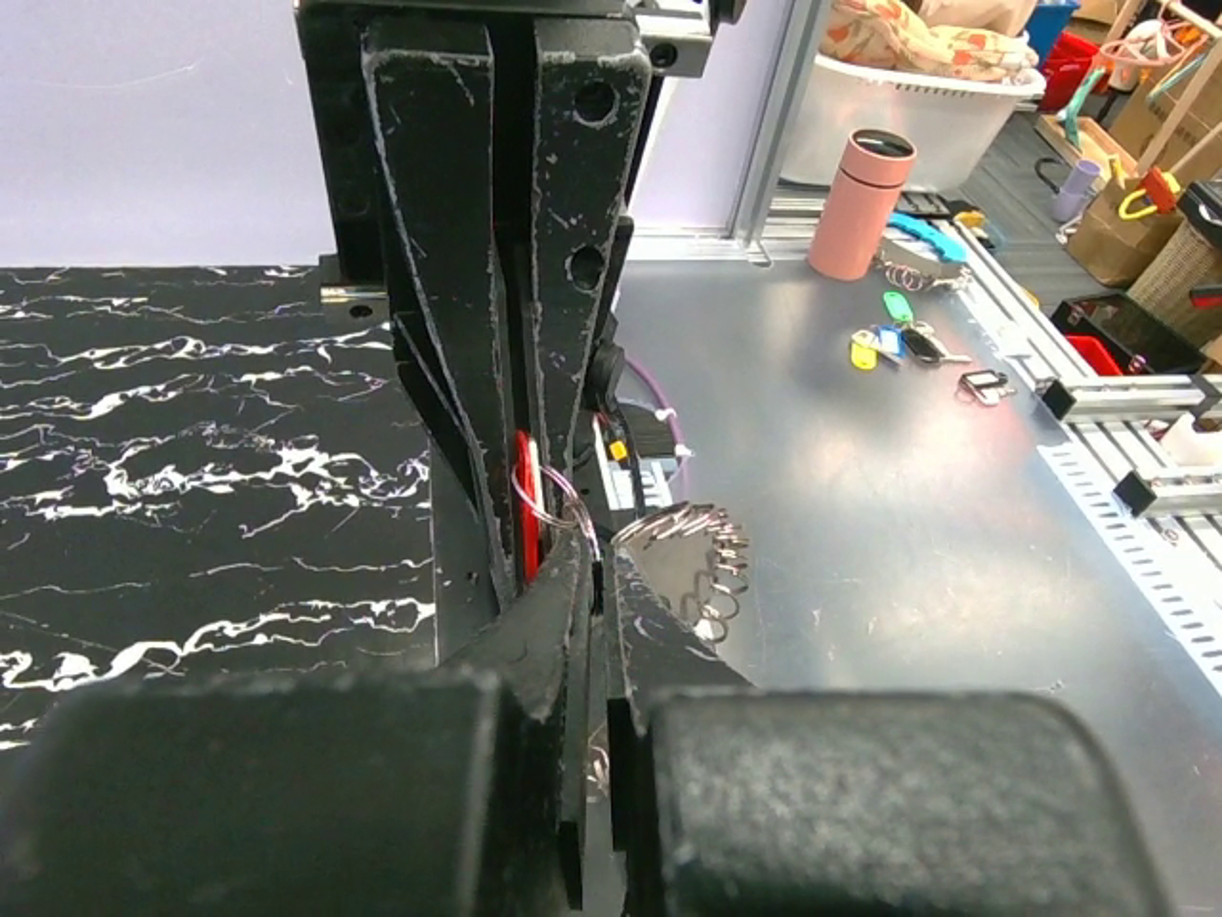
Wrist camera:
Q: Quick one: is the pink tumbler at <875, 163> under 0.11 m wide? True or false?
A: true
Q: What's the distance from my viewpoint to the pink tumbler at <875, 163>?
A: Depth: 683 mm.
